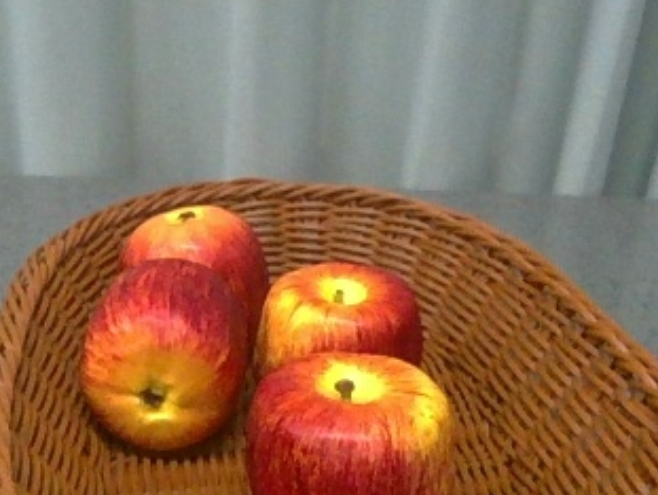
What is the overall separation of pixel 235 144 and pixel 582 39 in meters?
0.269

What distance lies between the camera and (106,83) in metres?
0.663

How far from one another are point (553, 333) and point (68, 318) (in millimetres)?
204

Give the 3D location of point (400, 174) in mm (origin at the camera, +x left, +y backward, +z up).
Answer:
(-56, -704, 57)

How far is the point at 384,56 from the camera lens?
0.682 metres

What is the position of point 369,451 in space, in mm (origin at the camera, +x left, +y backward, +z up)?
(-12, -253, -61)

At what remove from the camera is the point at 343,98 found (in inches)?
27.60

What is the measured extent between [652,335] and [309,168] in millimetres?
318

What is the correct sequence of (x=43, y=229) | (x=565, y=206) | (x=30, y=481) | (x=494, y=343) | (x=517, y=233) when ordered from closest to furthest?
(x=30, y=481) < (x=494, y=343) < (x=43, y=229) < (x=517, y=233) < (x=565, y=206)

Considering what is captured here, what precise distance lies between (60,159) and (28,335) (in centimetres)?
38.3

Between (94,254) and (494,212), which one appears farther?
(494,212)

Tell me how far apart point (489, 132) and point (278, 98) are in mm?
172

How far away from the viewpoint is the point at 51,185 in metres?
0.652

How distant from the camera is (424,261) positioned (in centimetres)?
44.2

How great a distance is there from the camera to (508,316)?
39.0 cm

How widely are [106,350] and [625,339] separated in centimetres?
19.5

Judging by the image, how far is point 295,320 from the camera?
324 millimetres

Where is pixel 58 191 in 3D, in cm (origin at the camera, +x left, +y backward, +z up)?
(20.8, -63.8, 4.4)

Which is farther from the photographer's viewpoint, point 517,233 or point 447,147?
point 447,147

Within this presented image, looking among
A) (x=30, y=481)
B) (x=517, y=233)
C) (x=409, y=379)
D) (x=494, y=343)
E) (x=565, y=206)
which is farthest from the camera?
(x=565, y=206)

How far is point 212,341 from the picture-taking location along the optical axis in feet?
1.018

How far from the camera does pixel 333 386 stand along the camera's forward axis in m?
0.272

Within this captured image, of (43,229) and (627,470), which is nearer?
(627,470)
